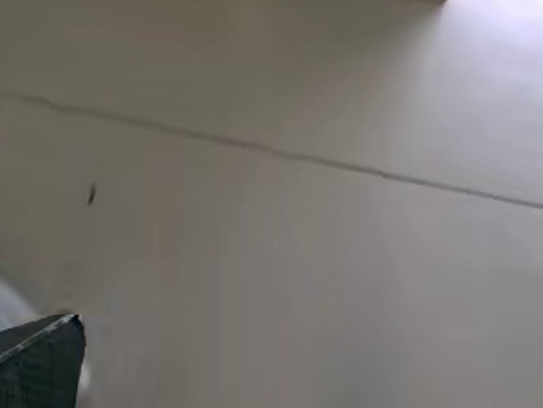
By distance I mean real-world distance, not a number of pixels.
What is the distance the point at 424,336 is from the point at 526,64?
17.5 centimetres

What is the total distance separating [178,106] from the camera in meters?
0.25

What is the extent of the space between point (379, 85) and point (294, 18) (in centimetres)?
4.9

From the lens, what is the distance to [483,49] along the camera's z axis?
1.059 ft

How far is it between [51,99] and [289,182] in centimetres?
8.4

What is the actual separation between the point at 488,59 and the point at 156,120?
162mm

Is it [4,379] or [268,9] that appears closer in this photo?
[4,379]

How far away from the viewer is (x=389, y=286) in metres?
0.21

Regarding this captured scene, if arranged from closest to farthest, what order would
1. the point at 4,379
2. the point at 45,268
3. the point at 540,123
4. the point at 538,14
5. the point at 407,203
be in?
the point at 4,379 → the point at 45,268 → the point at 407,203 → the point at 540,123 → the point at 538,14

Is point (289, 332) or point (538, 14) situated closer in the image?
point (289, 332)

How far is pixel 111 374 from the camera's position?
0.551 feet

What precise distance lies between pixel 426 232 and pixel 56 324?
0.16 m

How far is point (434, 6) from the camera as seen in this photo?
0.33m

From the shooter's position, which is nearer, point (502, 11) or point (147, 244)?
point (147, 244)

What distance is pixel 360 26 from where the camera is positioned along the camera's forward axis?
308 millimetres

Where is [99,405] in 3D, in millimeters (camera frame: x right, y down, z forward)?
(-42, 49, 161)

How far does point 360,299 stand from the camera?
0.670 feet

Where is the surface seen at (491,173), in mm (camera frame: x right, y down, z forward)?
(83, -11, 262)

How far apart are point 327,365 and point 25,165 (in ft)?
0.36

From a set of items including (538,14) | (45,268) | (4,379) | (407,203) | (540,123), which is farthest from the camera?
(538,14)

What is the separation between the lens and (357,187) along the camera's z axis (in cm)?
23.9

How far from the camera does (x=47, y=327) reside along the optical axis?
0.09m

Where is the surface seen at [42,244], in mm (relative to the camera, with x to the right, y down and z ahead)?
(-64, 12, 191)
